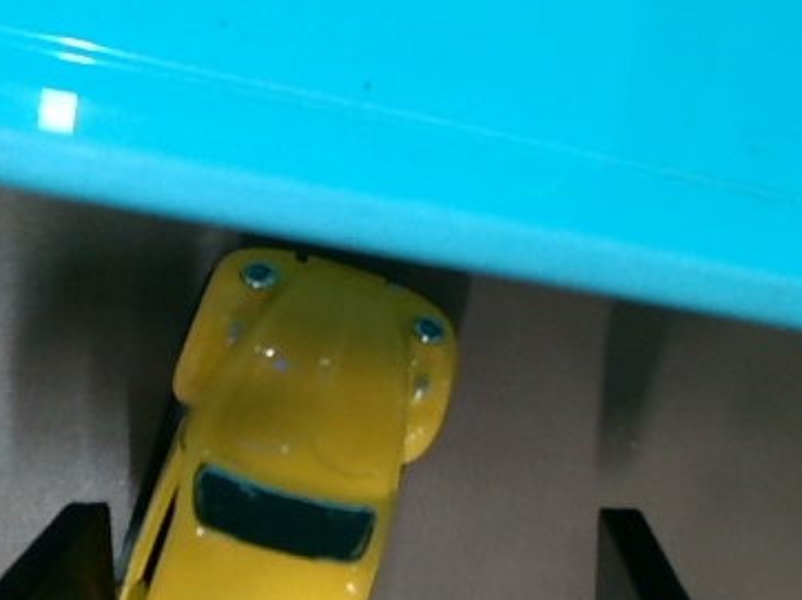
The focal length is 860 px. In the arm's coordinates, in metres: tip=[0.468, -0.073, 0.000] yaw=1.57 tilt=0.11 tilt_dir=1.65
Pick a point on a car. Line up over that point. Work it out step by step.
Car: pixel (284, 525)
Where the gripper would land: (362, 530)
Gap right in the image ≈ -0.014 m
Gap up in the image ≈ 0.012 m
Image right, in the arm's axes = (cos(yaw), sin(yaw)) = (cos(1.57), sin(1.57)) = (0.001, 1.000)
Image up, in the arm's axes = (-sin(yaw), cos(yaw)) = (-1.000, 0.001)
Move = gap right × image right + gap up × image up = -0.014 × (0.001, 1.000) + 0.012 × (-1.000, 0.001) = (-0.012, -0.014) m
Goal = tip + move = (0.468, -0.073) + (-0.012, -0.014) = (0.456, -0.087) m
Distance to move = √((-0.012)² + (-0.014)²) = 0.018 m
Lined up before moving (within 0.02 m)? 0.018 < 0.02, so yes
